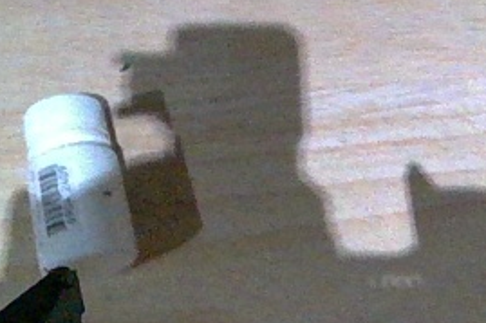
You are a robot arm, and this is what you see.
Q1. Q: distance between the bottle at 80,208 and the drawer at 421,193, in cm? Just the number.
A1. 11.3

